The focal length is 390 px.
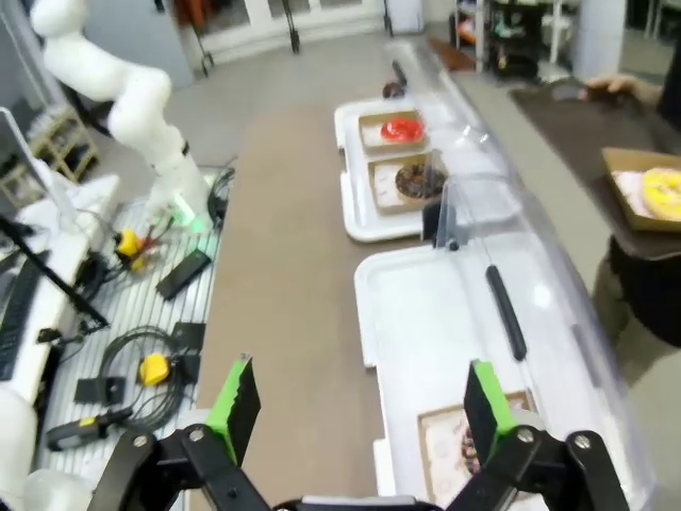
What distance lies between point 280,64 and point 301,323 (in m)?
3.605

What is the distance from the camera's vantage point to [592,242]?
1.639 metres

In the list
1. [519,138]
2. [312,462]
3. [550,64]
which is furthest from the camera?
[550,64]

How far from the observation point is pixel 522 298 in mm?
529

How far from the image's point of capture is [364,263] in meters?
0.592

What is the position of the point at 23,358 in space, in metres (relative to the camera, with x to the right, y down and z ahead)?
(-0.816, 0.241, 0.713)

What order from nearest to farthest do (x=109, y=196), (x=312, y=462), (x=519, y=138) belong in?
(x=312, y=462) → (x=109, y=196) → (x=519, y=138)

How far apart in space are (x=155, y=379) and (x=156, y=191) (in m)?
0.496

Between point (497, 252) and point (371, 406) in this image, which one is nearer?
point (371, 406)

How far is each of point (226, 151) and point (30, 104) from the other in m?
2.304

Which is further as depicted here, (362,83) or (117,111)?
(362,83)

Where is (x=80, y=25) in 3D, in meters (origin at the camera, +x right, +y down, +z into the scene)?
(-0.553, -0.496, 0.553)

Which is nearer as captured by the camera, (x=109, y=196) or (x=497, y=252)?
(x=497, y=252)

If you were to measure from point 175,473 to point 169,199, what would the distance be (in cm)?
93.8

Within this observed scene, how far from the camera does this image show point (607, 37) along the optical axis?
7.065ft

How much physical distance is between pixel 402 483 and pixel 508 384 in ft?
0.605

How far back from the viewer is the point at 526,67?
2.530 m

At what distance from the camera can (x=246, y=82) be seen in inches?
130.27

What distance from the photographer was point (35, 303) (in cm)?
82.5

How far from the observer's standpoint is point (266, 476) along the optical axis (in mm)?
432

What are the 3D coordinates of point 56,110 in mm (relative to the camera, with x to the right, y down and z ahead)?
(-2564, -1357, 2546)

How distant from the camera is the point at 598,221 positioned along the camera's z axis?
1.705 metres

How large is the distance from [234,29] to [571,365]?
14.636 feet
